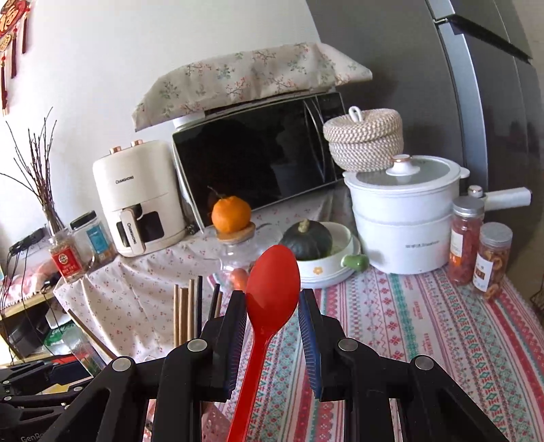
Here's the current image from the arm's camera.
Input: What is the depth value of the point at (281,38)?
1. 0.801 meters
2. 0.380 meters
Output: 1.
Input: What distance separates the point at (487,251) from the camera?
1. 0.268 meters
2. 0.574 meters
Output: 1.
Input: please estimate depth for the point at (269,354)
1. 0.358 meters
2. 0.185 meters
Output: 1.
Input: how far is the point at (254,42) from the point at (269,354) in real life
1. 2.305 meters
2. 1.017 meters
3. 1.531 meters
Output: 2.
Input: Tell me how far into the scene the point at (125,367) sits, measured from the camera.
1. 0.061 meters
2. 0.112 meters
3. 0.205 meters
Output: 1.
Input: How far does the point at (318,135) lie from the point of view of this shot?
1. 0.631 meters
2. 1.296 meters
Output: 1.
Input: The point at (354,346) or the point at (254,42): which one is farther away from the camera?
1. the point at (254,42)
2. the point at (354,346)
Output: 1.
